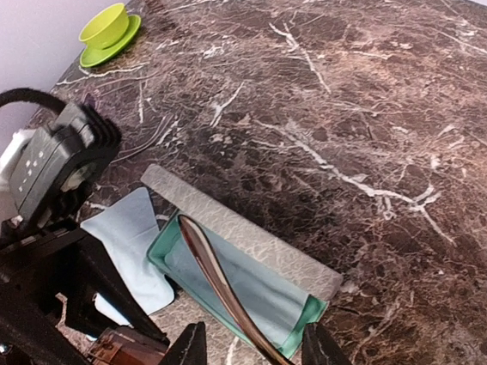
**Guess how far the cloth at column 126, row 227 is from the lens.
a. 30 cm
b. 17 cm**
a. 30 cm

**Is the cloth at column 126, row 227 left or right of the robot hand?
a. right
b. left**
b. left

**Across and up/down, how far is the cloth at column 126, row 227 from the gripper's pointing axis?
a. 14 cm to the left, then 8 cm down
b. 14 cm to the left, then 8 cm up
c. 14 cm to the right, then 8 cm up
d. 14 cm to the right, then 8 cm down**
a. 14 cm to the left, then 8 cm down

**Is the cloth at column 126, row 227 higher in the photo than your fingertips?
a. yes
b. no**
a. yes

